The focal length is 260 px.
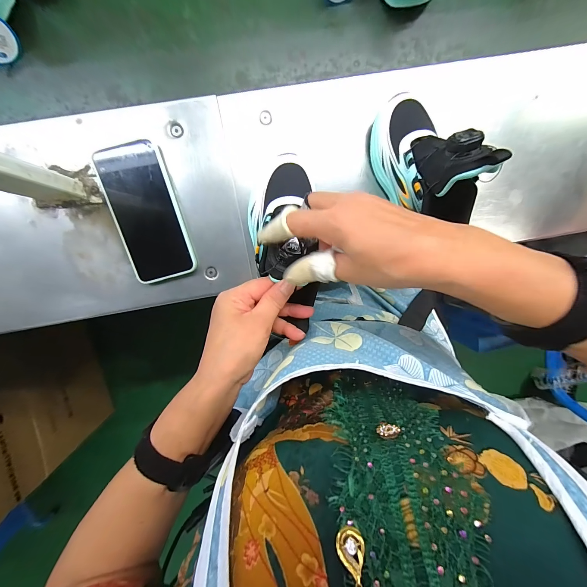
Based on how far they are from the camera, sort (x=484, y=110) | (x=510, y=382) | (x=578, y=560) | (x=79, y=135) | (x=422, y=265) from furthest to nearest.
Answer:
(x=510, y=382), (x=484, y=110), (x=79, y=135), (x=422, y=265), (x=578, y=560)

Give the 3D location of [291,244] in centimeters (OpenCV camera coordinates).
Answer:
(-0.2, -4.7, 25.1)

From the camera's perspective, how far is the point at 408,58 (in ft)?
1.12

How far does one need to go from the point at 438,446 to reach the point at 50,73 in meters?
0.54

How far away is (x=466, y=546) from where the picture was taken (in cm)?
10.5

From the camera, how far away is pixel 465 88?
0.34 metres

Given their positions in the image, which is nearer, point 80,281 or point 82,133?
point 82,133

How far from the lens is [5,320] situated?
1.125 feet

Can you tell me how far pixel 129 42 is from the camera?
31.8 centimetres

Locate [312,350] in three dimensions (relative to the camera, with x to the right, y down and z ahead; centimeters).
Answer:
(1.6, 4.7, 21.9)

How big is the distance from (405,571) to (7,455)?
969 millimetres

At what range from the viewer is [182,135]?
1.055 ft

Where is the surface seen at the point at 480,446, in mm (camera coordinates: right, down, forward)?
(94, 77, 132)

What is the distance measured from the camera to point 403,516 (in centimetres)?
12.0

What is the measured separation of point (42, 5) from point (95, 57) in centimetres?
7.6

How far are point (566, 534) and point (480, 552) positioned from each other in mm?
35

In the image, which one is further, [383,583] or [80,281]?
[80,281]

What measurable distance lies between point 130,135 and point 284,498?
0.39 m

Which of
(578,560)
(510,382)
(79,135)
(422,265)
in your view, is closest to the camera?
(578,560)

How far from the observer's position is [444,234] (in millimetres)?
169

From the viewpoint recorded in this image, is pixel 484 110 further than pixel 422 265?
Yes

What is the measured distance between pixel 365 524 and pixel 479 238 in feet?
0.56

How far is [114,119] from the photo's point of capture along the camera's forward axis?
31.2cm
